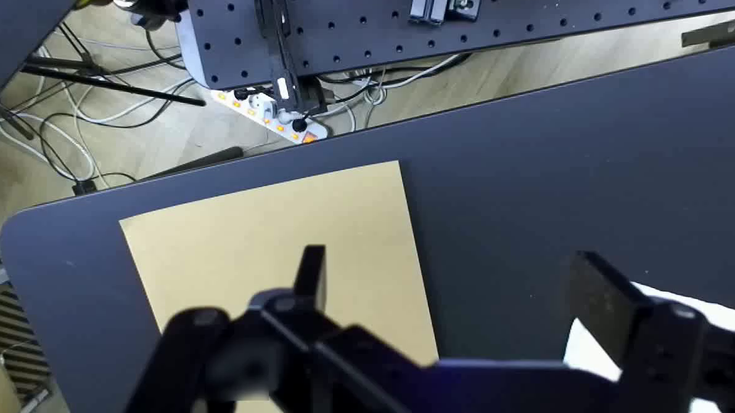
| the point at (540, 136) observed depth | 44.7 cm. |
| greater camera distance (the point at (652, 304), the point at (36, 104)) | The point at (36, 104). |
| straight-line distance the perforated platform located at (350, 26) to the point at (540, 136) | 21.2 cm. |
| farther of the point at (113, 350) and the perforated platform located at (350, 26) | The point at (113, 350). |
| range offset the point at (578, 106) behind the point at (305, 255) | 28.8 cm. |
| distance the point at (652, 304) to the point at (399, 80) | 109.9 cm. |
